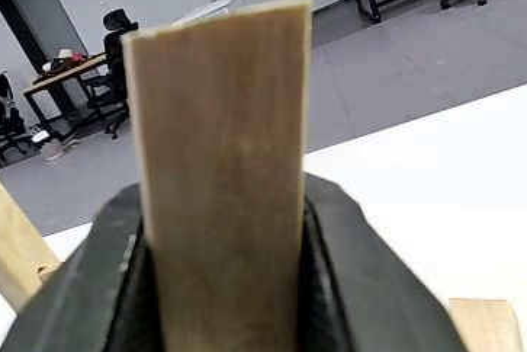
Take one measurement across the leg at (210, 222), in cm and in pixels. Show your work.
Physical size ≈ 2.4 cm
Opposite edges: (144, 222), (302, 222)
Size in the image = 302 - 144 = 158 px
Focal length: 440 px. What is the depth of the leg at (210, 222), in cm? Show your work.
Distance = focal length × physical size / size in the image = 440 × 2.4 / 158 = 6.7 cm
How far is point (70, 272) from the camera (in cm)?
6.4
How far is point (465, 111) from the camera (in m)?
0.50
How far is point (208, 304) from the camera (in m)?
0.07
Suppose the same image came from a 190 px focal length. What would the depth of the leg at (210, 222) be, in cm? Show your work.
Distance = focal length × physical size / size in the image = 190 × 2.4 / 158 = 2.9 cm
